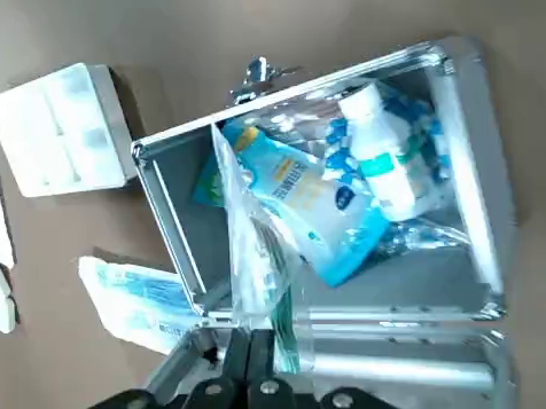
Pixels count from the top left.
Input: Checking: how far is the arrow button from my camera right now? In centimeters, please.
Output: I can't tell, because I don't see any arrow button.
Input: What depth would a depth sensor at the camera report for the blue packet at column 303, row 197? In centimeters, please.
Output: 37.3 cm
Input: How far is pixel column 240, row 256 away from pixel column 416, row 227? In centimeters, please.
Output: 22.6 cm
